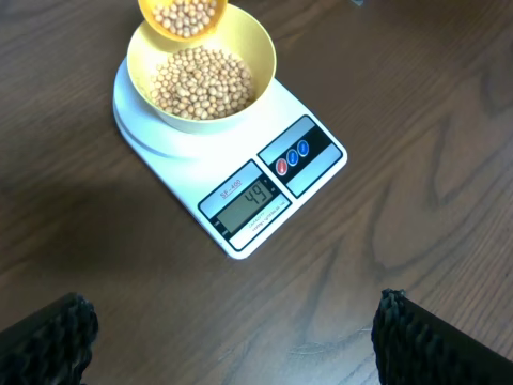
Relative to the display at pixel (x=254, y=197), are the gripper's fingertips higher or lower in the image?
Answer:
lower
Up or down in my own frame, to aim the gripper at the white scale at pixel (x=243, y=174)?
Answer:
down
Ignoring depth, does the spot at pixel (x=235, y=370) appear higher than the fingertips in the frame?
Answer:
no
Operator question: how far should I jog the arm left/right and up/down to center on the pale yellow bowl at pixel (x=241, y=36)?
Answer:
0.2 centimeters to the right, 6.0 centimeters up
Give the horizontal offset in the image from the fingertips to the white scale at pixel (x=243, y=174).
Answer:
0.5 centimeters to the right
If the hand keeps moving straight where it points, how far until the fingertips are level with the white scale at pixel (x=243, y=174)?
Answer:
22.1 centimeters
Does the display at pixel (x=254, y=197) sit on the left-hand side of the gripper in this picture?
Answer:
no
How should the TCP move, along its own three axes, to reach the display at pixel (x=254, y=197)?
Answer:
1.5 centimeters to the right, 7.0 centimeters down, 20.9 centimeters forward
